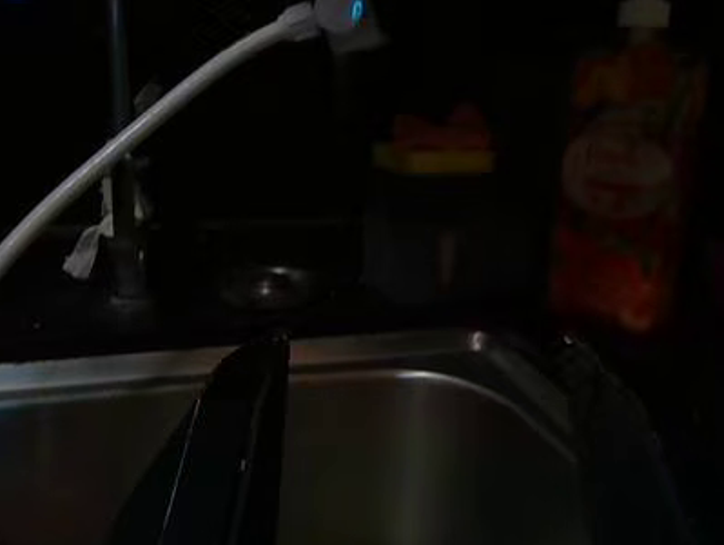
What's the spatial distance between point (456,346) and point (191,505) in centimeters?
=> 50.1 cm
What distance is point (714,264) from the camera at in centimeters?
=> 49.9 cm
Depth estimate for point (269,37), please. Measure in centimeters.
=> 40.5 cm
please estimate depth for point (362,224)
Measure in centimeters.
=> 61.2 cm
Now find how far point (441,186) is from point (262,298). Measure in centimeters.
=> 16.2 cm
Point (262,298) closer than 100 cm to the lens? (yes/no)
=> yes
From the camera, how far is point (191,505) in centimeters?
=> 7.3 cm
